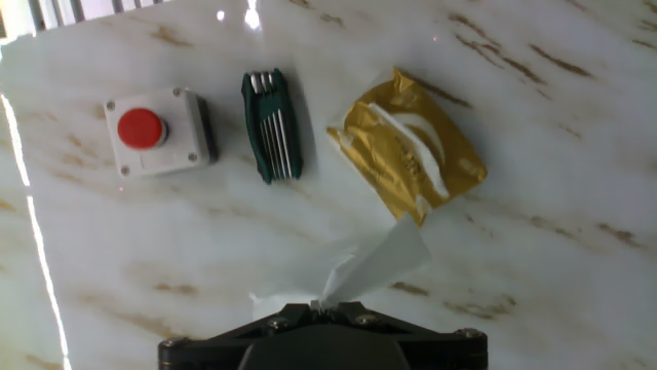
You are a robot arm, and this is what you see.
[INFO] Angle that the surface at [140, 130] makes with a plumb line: 89°
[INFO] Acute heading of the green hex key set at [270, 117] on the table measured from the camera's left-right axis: 78°
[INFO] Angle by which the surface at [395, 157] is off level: 50°
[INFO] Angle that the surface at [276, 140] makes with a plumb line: 88°
